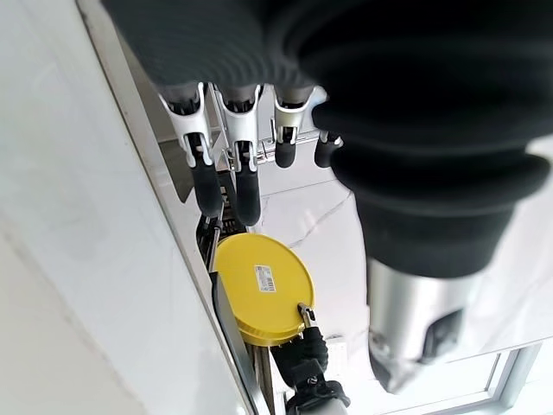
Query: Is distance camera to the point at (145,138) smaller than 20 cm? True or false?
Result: true
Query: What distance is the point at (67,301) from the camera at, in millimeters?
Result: roughly 84 mm
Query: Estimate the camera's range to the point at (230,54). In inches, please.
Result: roughly 2.5 in
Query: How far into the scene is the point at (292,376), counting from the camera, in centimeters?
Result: roughly 36.9 cm
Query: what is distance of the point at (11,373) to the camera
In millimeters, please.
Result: roughly 85 mm
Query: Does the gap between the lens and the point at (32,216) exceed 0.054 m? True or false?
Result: true
